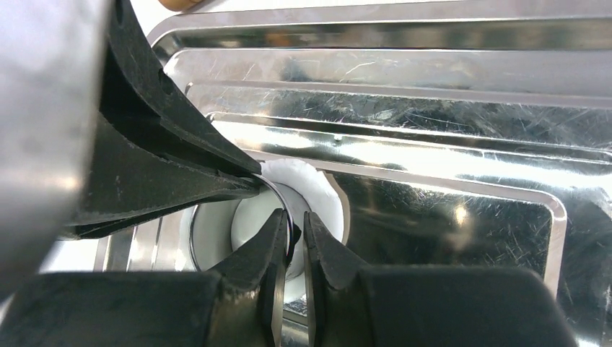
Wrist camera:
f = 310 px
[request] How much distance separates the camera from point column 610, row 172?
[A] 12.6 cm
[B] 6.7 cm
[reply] A
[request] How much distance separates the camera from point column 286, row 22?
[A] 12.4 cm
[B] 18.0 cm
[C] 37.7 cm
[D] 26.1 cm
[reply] B
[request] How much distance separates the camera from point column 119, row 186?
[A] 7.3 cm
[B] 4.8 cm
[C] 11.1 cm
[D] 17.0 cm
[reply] A
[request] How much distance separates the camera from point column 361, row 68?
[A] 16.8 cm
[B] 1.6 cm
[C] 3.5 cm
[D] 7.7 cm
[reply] A
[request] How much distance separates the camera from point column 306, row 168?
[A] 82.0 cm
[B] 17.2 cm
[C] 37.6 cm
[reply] B
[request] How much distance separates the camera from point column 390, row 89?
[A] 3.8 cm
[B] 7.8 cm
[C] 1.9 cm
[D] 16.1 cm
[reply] D
